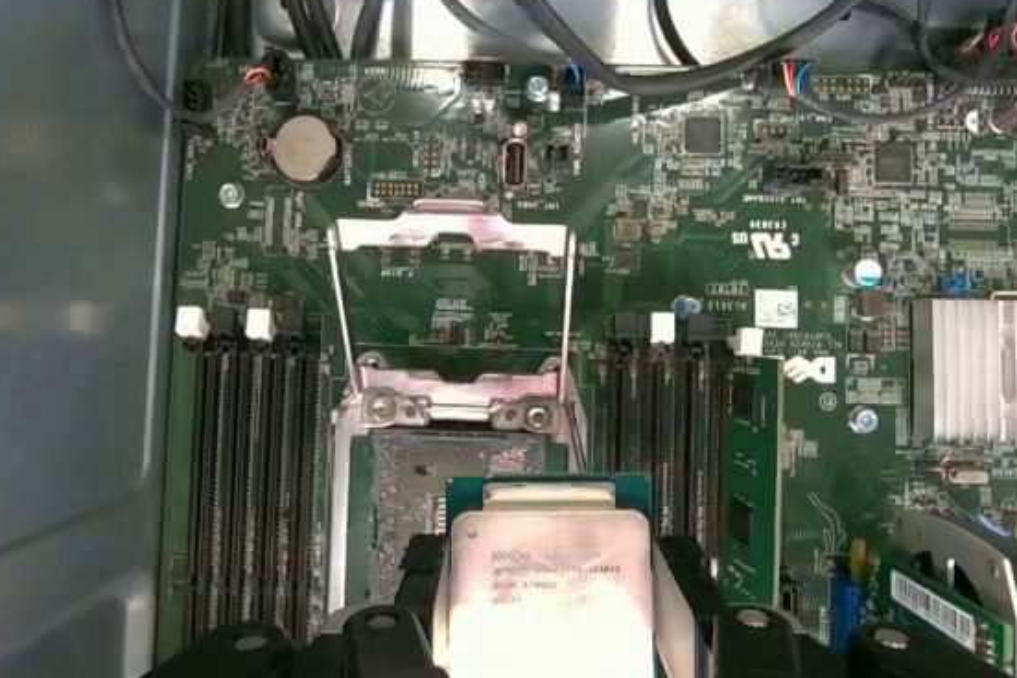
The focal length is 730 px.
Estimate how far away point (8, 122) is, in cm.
15.5
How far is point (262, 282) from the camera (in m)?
0.225
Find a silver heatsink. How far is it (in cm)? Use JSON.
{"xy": [997, 363], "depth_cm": 20.5}
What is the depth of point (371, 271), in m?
0.225
